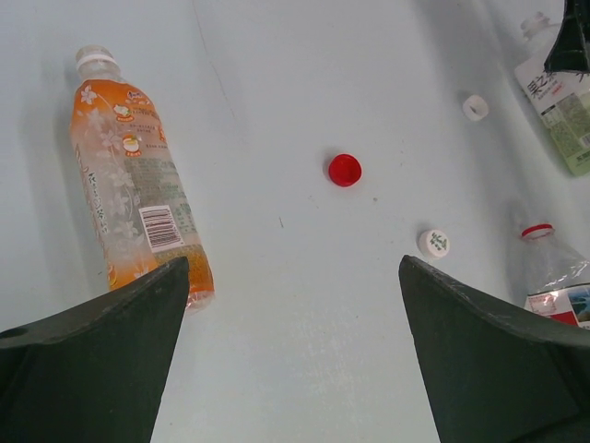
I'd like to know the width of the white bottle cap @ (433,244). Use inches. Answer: about 1.3 in
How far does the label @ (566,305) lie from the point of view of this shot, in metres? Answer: about 0.359 m
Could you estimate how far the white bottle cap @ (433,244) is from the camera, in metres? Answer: about 0.374 m
